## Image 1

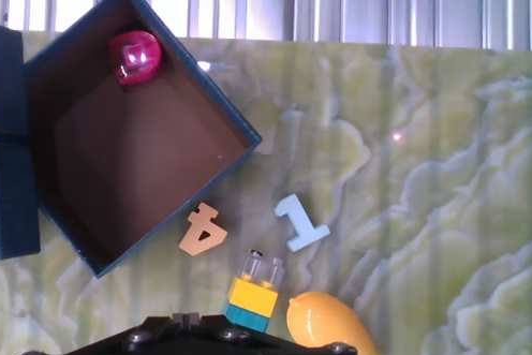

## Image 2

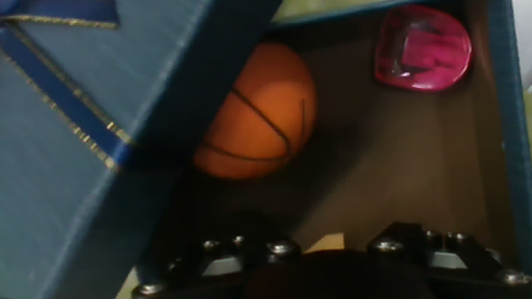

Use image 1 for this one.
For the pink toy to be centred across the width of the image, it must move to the right.
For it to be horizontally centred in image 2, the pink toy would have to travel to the left.
